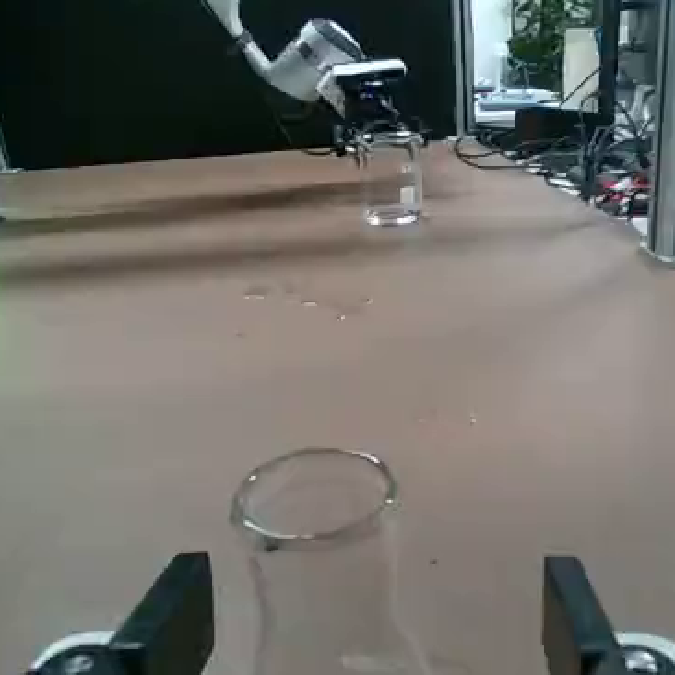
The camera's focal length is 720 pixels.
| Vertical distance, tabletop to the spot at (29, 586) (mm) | 0 |
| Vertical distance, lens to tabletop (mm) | 231 |
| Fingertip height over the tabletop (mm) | 124 |
